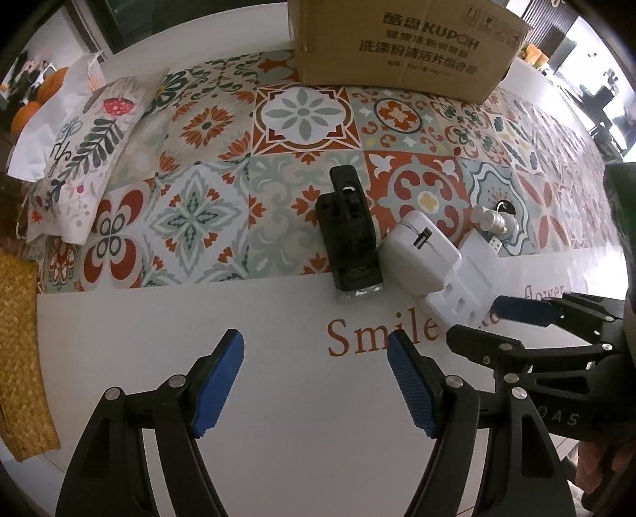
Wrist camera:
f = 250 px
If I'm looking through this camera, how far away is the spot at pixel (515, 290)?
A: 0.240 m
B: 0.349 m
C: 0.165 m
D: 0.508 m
C: 0.165 m
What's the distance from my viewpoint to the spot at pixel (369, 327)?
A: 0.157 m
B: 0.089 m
A: 0.157 m
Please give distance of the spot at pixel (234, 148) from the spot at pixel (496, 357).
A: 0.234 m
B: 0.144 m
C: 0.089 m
A: 0.234 m
